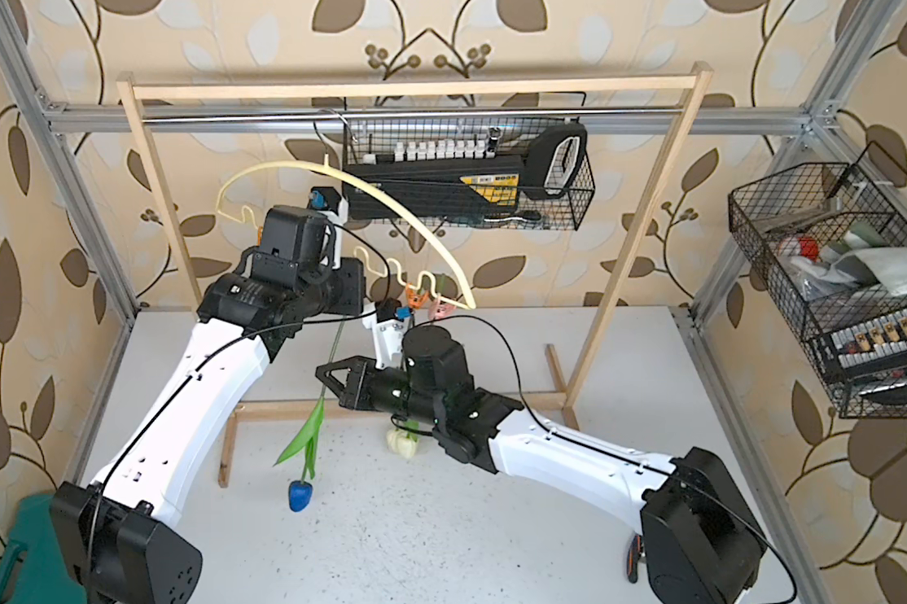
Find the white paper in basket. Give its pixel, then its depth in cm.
(902, 269), 64.5 cm
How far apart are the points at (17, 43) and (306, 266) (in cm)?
62.4
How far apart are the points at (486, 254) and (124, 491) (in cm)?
86.2
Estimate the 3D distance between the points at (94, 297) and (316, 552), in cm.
65.6
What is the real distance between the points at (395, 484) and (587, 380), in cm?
36.7
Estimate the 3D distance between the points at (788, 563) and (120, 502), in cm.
96.1
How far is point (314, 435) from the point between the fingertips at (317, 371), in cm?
8.7
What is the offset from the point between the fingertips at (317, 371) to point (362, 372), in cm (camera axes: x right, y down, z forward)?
6.4, 0.1, -9.3
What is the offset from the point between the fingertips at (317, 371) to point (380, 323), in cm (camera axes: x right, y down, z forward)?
8.6, -6.1, -5.9
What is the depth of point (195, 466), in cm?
50.4
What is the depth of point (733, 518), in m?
0.515
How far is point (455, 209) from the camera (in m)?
0.879
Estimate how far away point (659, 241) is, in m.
1.137
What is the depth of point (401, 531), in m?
0.934
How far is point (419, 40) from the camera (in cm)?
85.8
